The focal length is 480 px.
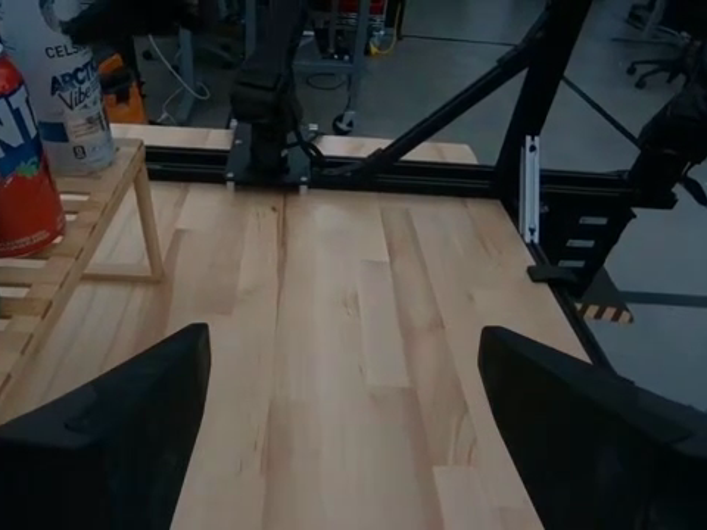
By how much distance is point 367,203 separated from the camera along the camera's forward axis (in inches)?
28.15

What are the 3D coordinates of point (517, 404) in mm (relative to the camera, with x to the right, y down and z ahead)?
(32, 27, 95)

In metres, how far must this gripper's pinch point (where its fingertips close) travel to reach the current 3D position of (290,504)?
0.309

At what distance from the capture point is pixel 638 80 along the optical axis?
4.328 m

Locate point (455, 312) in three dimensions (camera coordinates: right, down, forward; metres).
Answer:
(0.116, 0.055, 0.557)

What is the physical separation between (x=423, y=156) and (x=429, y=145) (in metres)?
0.056

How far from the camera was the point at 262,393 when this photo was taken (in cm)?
43.8

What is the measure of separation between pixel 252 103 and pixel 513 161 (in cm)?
39.1

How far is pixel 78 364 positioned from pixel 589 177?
2.597 feet

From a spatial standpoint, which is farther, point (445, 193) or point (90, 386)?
point (445, 193)

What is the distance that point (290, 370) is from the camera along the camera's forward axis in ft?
1.520

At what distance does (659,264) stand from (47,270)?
2.551 metres

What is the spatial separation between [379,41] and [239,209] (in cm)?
419.1

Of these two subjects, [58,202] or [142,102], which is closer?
[58,202]

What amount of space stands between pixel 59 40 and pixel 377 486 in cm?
41.0

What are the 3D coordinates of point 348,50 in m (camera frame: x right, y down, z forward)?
(-0.046, -1.604, 3.584)

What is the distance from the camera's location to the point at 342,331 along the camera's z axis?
51.1 centimetres

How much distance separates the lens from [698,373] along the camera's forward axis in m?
1.781

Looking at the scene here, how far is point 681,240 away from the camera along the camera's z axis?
2.476m

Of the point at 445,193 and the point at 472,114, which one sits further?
the point at 472,114

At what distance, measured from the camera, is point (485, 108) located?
3.351 meters

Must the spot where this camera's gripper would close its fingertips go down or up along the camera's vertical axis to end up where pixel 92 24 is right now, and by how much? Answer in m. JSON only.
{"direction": "up", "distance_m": 0.188}

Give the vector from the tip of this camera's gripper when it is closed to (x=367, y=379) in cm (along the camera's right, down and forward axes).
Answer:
(1.2, 9.2, 35.9)

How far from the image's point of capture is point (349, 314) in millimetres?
534

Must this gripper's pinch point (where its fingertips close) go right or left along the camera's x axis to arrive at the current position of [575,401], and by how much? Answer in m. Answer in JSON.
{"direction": "right", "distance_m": 0.035}

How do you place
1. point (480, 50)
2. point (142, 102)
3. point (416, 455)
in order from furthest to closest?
1. point (480, 50)
2. point (142, 102)
3. point (416, 455)

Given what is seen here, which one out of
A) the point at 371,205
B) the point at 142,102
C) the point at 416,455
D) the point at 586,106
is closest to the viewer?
the point at 416,455
